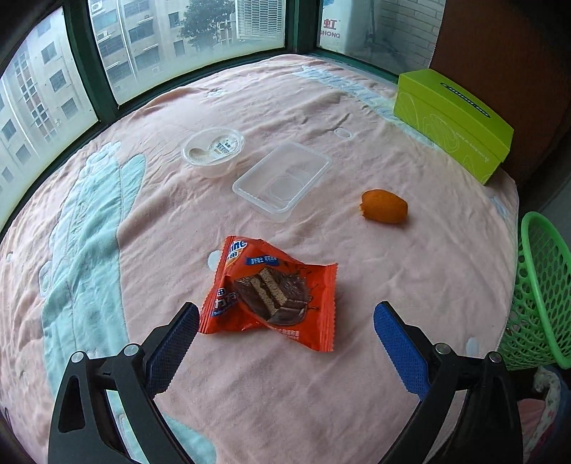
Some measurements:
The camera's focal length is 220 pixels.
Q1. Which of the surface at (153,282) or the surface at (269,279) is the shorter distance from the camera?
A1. the surface at (269,279)

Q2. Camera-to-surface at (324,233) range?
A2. roughly 19.0 cm

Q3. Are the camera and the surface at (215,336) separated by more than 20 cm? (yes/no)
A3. no

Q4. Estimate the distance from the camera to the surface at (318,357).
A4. roughly 14.1 cm

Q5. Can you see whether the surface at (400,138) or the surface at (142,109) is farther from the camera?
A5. the surface at (142,109)

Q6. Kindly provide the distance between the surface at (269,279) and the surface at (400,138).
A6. roughly 28.9 cm

